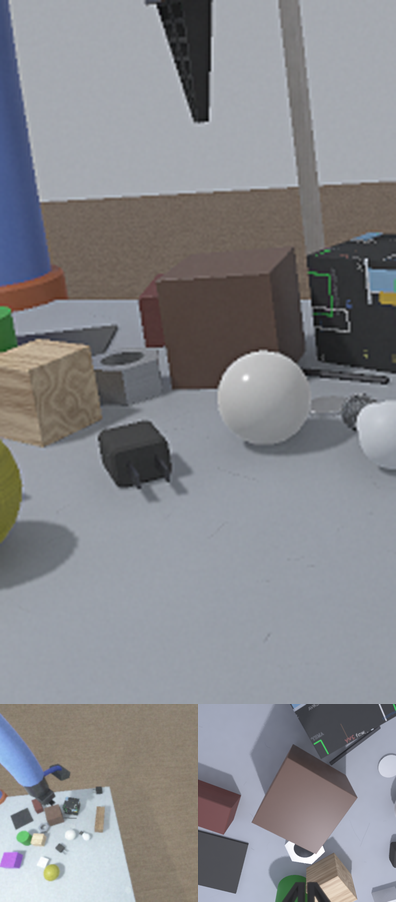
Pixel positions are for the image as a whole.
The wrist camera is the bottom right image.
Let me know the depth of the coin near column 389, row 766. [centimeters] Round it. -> 22cm
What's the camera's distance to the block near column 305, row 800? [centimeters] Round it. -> 18cm
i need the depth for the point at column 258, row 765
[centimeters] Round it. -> 23cm
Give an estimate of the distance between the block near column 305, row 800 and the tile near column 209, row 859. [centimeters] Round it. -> 17cm
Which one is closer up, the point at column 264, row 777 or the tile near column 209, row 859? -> the point at column 264, row 777
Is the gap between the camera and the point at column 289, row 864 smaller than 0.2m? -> no
